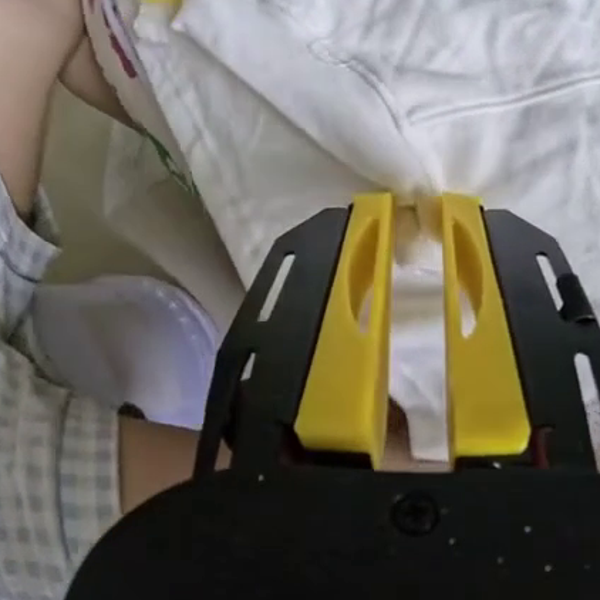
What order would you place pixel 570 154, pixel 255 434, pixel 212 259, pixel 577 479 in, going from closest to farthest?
pixel 577 479, pixel 255 434, pixel 570 154, pixel 212 259

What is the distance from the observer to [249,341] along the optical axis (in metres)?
0.084

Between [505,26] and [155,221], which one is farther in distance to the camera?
[155,221]

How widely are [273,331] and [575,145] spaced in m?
0.212

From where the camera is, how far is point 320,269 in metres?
0.093

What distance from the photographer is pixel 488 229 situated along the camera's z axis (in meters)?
0.091

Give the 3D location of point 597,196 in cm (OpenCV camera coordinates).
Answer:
(16.9, -5.4, 18.0)

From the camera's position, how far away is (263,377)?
3.07 inches

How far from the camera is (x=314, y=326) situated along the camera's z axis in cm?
8.3

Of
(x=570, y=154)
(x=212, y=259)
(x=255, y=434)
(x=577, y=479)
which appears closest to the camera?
(x=577, y=479)

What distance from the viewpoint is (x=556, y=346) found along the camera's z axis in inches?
2.59

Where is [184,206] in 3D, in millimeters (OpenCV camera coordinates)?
(-269, -198, 898)

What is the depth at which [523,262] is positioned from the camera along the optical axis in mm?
81

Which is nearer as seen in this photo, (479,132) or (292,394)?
(292,394)

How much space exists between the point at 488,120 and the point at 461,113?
0.055 ft

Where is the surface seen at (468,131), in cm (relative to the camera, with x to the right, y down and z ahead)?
(9.4, -9.5, 19.9)

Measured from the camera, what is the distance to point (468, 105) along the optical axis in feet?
0.649

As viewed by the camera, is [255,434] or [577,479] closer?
[577,479]

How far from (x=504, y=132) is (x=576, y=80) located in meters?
0.065

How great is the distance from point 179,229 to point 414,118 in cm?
77.4

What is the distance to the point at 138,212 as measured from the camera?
36.83 inches

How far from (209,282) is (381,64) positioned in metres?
0.715

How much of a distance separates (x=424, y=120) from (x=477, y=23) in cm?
7.9
